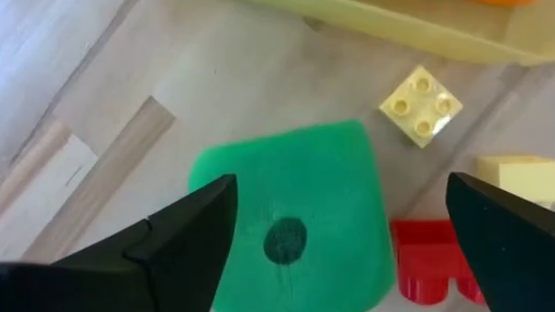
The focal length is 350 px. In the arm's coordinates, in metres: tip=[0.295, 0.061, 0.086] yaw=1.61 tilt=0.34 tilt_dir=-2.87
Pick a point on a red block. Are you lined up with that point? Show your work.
Red block: at (430, 260)
Going straight down, the gripper lands at: (344, 154)
Offset right in the image: about 0.043 m
Offset up in the image: about -0.051 m
Image right, in the arm's axes = (cos(yaw), sin(yaw)) = (cos(1.61), sin(1.61)) = (-0.039, 0.999)
Image up, in the arm's axes = (-sin(yaw), cos(yaw)) = (-0.999, -0.039)
Move = offset right * image right + offset up * image up = 0.043 * (-0.039, 0.999) + (-0.051) * (-0.999, -0.039) = (0.049, 0.045) m
Target = tip + move = (0.295, 0.061) + (0.049, 0.045) = (0.344, 0.106) m
Length of the move = sqrt(0.049^2 + 0.045^2) = 0.067 m
Lined up (within 0.02 m)? 0.067 >= 0.02, so no
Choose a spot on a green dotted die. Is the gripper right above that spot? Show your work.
Green dotted die: at (287, 220)
Going straight down, the gripper lands at: (344, 154)
Offset right in the image: about -0.022 m
Offset up in the image: about -0.016 m
Image right, in the arm's axes = (cos(yaw), sin(yaw)) = (cos(1.61), sin(1.61)) = (-0.039, 0.999)
Image up, in the arm's axes = (-sin(yaw), cos(yaw)) = (-0.999, -0.039)
Move = offset right * image right + offset up * image up = -0.022 * (-0.039, 0.999) + (-0.016) * (-0.999, -0.039) = (0.017, -0.021) m
Target = tip + move = (0.295, 0.061) + (0.017, -0.021) = (0.312, 0.040) m
Length of the move = sqrt(0.017^2 + (-0.021)^2) = 0.027 m
Lined up (within 0.02 m)? 0.027 >= 0.02, so no
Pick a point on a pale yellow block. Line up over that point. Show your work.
Pale yellow block: at (522, 179)
Going straight down, the gripper lands at: (344, 154)
Offset right in the image: about 0.088 m
Offset up in the image: about -0.009 m
Image right, in the arm's axes = (cos(yaw), sin(yaw)) = (cos(1.61), sin(1.61)) = (-0.039, 0.999)
Image up, in the arm's axes = (-sin(yaw), cos(yaw)) = (-0.999, -0.039)
Move = offset right * image right + offset up * image up = 0.088 * (-0.039, 0.999) + (-0.009) * (-0.999, -0.039) = (0.006, 0.088) m
Target = tip + move = (0.295, 0.061) + (0.006, 0.088) = (0.301, 0.149) m
Length of the move = sqrt(0.006^2 + 0.088^2) = 0.088 m
Lined up to begin with (within 0.02 m)? 0.088 >= 0.02, so no
